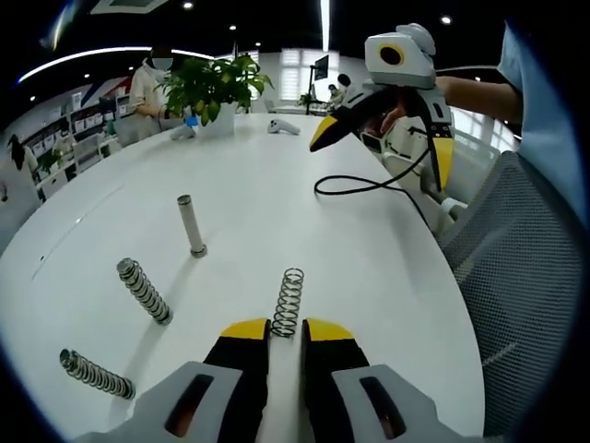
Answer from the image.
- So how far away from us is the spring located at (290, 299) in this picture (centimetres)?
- around 13.8 centimetres
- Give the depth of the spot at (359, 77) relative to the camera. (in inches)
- around 144.2 inches
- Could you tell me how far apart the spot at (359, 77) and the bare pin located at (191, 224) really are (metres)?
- around 5.555 metres
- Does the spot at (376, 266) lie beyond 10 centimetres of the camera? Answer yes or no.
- yes
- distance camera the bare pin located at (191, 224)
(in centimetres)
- around 14.6 centimetres
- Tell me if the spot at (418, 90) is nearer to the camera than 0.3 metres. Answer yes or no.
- yes
